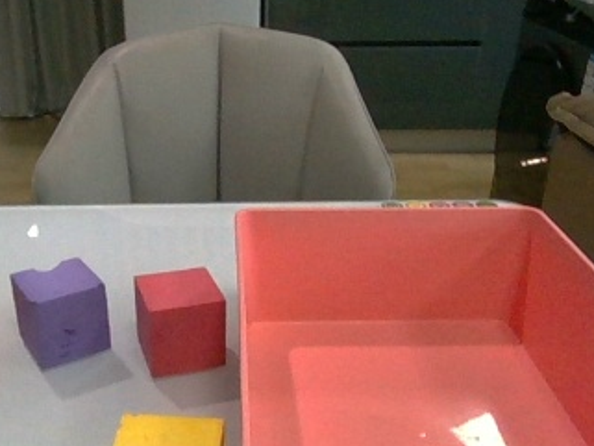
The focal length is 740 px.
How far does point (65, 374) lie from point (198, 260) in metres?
0.220

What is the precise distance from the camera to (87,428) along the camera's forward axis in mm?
494

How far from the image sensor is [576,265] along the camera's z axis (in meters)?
0.551

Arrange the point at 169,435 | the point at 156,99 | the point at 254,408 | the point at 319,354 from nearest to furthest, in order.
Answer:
1. the point at 169,435
2. the point at 254,408
3. the point at 319,354
4. the point at 156,99

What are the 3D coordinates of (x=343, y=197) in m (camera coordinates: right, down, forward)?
(0.061, -0.033, 1.031)

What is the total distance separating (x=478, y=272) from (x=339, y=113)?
45.7 cm

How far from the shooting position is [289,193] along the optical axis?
1.073 metres

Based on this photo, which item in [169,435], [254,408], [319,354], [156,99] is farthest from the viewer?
[156,99]

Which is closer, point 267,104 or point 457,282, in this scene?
point 457,282

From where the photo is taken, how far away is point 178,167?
107.9 cm

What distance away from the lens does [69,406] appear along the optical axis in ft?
1.695

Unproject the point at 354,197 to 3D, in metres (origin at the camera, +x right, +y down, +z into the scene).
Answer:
(0.075, -0.033, 1.024)

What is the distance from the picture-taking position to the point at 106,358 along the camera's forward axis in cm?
57.4

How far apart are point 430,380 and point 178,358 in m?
0.192

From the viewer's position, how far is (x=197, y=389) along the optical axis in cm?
54.4

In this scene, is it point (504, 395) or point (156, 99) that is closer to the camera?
point (504, 395)

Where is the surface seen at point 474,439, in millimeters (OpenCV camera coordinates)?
(121, 148, 507)

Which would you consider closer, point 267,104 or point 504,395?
point 504,395

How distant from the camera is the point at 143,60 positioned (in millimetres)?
1058

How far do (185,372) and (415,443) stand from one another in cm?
17.9

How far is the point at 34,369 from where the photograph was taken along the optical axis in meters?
0.555

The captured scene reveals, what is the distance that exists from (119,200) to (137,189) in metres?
0.038

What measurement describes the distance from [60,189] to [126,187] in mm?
127
